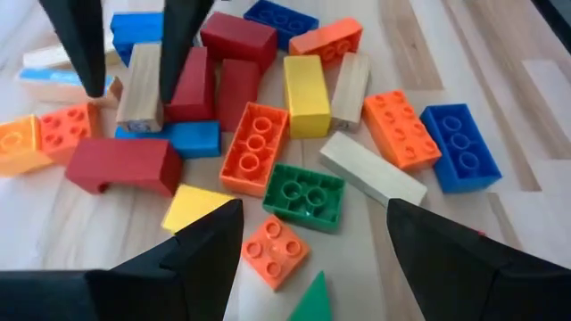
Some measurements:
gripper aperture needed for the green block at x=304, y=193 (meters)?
About 0.048m.
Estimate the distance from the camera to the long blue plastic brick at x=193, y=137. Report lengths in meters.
About 0.210m.
